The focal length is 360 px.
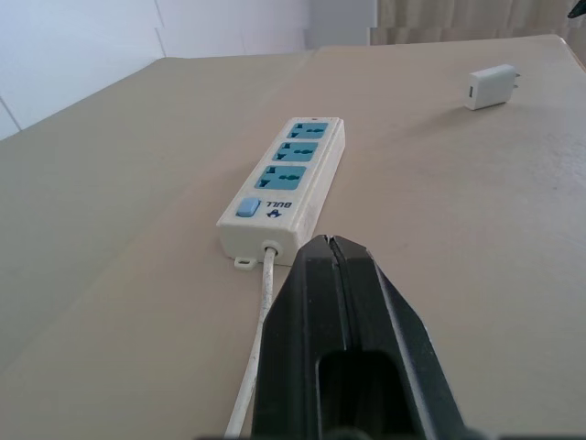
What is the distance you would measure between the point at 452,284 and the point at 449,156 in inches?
6.04

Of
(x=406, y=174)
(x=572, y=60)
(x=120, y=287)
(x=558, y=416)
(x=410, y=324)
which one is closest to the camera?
(x=410, y=324)

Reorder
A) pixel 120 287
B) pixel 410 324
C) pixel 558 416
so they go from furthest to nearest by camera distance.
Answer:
pixel 120 287 > pixel 558 416 > pixel 410 324

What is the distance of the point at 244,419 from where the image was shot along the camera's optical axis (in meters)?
0.168

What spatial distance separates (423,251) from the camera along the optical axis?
23.6 cm

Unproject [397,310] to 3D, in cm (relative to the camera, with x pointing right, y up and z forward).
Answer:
(1.9, -1.6, 6.6)

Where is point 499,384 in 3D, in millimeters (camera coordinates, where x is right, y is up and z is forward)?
(95, -75, 164)

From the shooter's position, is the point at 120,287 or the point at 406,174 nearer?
the point at 120,287

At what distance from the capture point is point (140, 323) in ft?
0.739

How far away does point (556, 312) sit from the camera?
0.188 metres

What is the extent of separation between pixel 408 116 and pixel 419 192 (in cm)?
14.7

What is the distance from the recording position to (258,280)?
9.45 inches

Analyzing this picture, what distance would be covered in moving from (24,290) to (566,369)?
1.125 feet

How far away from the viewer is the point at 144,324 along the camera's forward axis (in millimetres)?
224

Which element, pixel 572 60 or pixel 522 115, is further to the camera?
pixel 572 60

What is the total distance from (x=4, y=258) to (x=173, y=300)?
179 millimetres

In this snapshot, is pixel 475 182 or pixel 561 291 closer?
pixel 561 291

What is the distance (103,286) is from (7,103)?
18.00 inches

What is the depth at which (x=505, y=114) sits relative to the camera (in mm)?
372

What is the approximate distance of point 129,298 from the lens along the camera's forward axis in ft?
0.798

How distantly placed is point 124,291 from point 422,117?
33.5 cm

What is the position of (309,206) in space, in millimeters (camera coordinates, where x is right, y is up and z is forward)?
(11, 10, 248)

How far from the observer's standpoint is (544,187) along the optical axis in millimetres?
270
